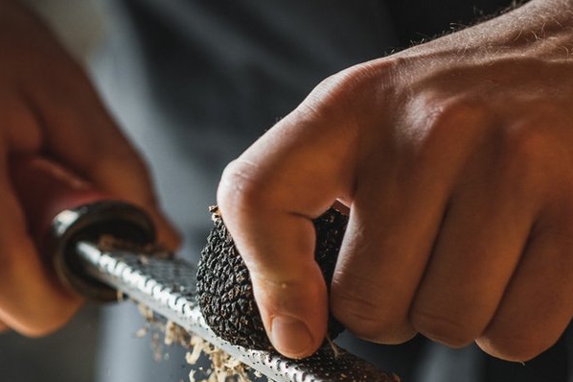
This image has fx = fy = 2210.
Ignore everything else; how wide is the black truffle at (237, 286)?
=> The black truffle at (237, 286) measures 4.4 cm across.
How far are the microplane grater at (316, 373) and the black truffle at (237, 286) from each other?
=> The straight-line distance between the microplane grater at (316, 373) and the black truffle at (237, 286) is 3.8 cm.
